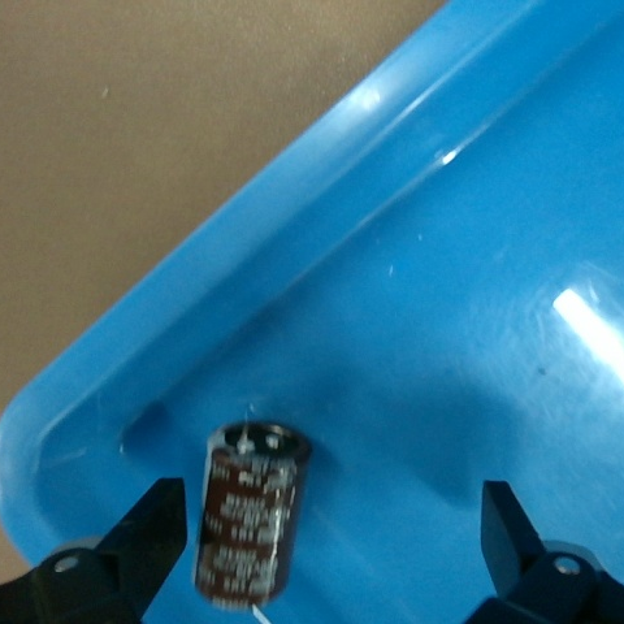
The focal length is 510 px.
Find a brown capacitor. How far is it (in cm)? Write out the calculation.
Pixel: (255, 467)
Edges: (202, 510), (296, 520)
Apparent size = √((296 - 202)² + (520 - 510)²) = 95 px
True size ≈ 2.6 cm
Depth = focal length × true size / apparent size = 510 × 2.6 / 95 = 14.0 cm
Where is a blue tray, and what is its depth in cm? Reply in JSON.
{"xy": [501, 272], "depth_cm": 14.8}
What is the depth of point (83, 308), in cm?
16.6
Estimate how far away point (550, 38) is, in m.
0.13
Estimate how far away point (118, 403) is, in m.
0.15
